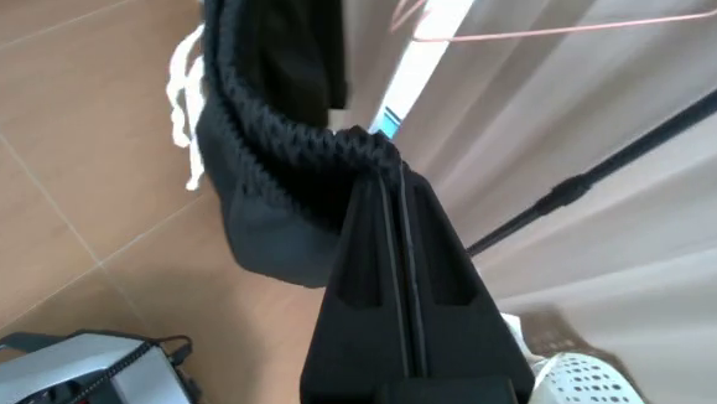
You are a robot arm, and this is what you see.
Q: Between the spot at pixel (x=144, y=139) and the spot at pixel (x=74, y=336), what's closest to the camera? Answer in a sentence.
A: The nearer one is the spot at pixel (x=74, y=336).
Q: Camera-to-spot at pixel (x=619, y=352) range? Tell me briefly.
A: Estimated at 102.5 cm.
Q: Where along the depth axis is the spot at pixel (x=461, y=131), counting from the camera? Answer in a sentence.
A: Its depth is about 97.7 cm.
Q: closer one? the spot at pixel (x=107, y=369) / the spot at pixel (x=573, y=79)
Tell me briefly.
A: Looks like the spot at pixel (x=573, y=79).
